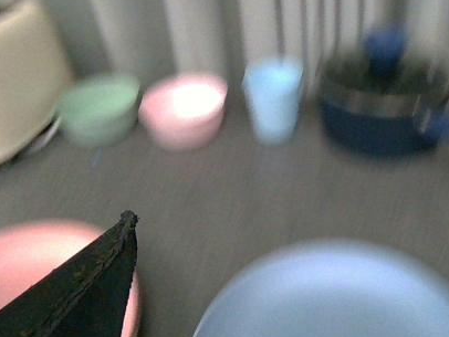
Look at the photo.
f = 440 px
Q1. Could you check whether the light blue plate at (341, 322) is right or left of the gripper in this image? Format: JSON
A1. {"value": "right"}

Q2. Does the gripper overshoot the light blue plate at (341, 322) with its fingertips when it advances 23 cm in its pointing direction? Format: JSON
A2. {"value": true}

